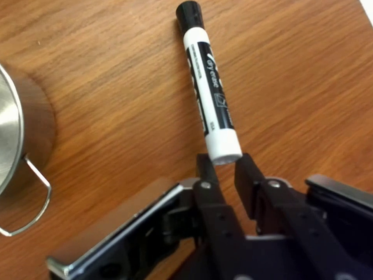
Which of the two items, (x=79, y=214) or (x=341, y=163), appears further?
(x=341, y=163)

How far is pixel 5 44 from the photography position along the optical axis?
0.628ft

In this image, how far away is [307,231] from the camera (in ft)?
0.304

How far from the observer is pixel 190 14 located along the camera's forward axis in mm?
197

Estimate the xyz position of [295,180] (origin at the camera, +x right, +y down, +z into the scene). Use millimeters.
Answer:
(89, 33, 235)

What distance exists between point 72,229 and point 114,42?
138 millimetres

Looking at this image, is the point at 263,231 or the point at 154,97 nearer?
the point at 263,231

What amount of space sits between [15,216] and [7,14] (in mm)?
139

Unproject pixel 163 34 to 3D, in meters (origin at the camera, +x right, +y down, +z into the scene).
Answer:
(-0.018, -0.079, 0.211)

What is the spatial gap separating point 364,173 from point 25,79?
267 millimetres

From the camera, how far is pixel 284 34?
22.9 centimetres

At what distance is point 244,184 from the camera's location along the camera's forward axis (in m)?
0.139

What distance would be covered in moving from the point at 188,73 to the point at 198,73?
0.035m

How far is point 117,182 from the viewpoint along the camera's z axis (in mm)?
209

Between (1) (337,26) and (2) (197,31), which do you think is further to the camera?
(1) (337,26)

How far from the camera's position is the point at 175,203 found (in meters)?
0.115

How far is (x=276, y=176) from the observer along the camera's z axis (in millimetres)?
232

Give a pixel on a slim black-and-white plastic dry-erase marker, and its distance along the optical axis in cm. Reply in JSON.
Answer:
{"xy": [211, 81], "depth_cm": 17.8}
